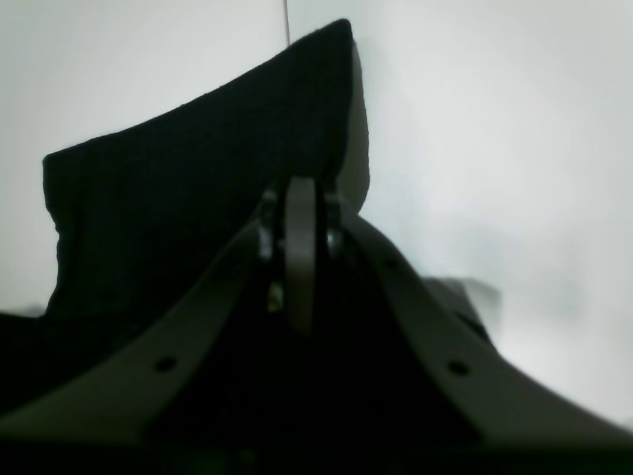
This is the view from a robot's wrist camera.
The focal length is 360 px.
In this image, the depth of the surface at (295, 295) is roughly 95 mm.
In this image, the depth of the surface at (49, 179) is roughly 195 mm.
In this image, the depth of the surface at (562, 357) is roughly 142 mm.
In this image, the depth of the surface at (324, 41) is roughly 165 mm.
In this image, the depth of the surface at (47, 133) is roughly 206 mm.
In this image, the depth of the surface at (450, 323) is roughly 68 mm.
